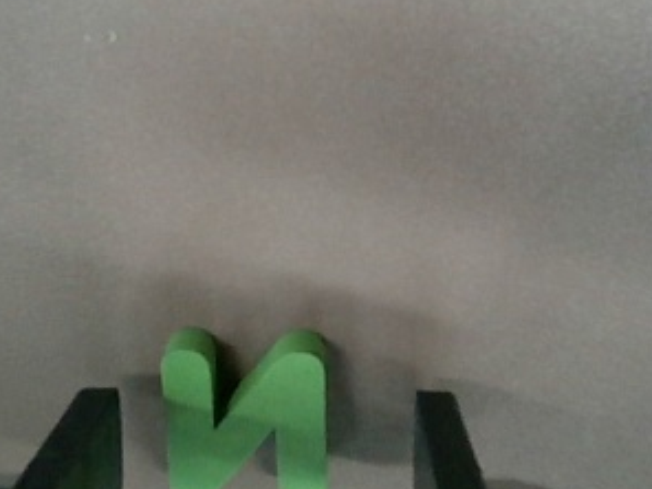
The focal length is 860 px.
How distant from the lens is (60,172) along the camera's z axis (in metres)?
0.153

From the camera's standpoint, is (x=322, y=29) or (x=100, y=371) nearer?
(x=322, y=29)

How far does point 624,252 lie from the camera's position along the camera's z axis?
153 millimetres

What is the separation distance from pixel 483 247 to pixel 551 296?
0.051ft

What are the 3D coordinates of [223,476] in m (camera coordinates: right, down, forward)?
(-0.019, 0.042, 0.163)

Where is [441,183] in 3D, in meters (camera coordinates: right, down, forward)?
(0.020, -0.011, 0.150)

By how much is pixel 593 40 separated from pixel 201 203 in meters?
0.073

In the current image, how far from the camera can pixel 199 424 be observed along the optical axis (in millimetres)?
159

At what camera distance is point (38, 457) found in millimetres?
136

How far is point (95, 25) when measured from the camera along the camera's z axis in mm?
143

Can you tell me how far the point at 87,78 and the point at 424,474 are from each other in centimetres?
8.9

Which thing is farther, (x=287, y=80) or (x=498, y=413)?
(x=498, y=413)

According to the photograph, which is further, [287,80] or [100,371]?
[100,371]

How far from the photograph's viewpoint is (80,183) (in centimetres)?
15.3

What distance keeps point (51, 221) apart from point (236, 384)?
0.046 meters

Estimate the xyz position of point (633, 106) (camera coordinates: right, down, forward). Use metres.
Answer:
(0.052, -0.024, 0.144)

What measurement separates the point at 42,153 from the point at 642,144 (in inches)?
4.14

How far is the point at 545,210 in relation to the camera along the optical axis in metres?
0.151

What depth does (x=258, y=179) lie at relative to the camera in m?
0.151

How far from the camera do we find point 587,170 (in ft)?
0.486

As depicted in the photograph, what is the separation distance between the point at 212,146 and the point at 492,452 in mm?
79
